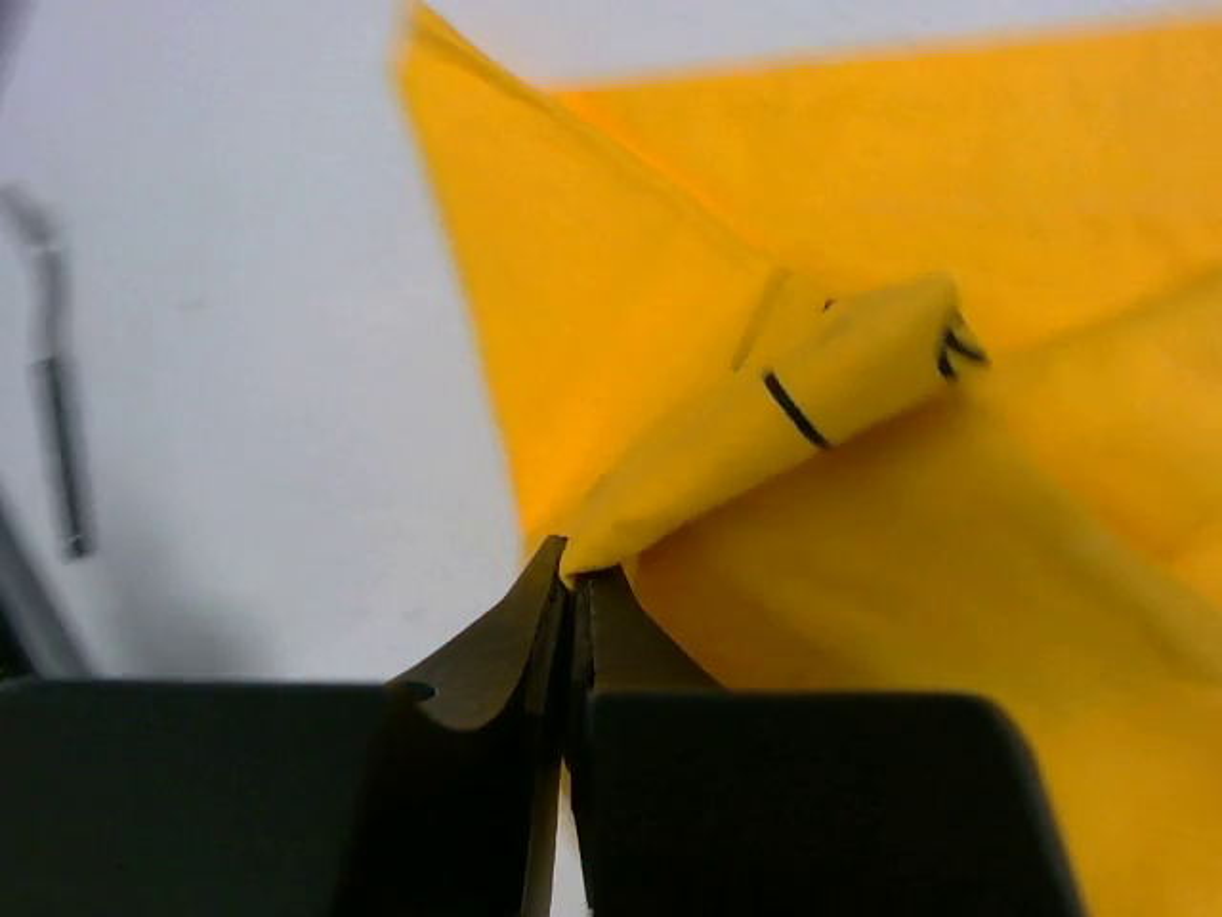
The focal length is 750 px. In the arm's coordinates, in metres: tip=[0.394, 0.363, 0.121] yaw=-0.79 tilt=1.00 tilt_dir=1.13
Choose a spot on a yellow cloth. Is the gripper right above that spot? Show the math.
Yellow cloth: at (860, 507)
Where the gripper would land: (715, 534)
Offset right in the image ≈ 0.040 m
Offset up in the image ≈ 0.009 m
Image right, in the arm's axes = (cos(yaw), sin(yaw)) = (cos(-0.79), sin(-0.79)) = (0.704, -0.710)
Image up, in the arm's axes = (-sin(yaw), cos(yaw)) = (0.710, 0.704)
Move = offset right × image right + offset up × image up = 0.040 × (0.704, -0.710) + 0.009 × (0.710, 0.704) = (0.035, -0.022) m
Target = tip + move = (0.394, 0.363) + (0.035, -0.022) = (0.429, 0.341) m
Length of the move = √(0.035² + (-0.022)²) = 0.041 m
Lined up (within 0.02 m)? 0.041 ≥ 0.02, so no
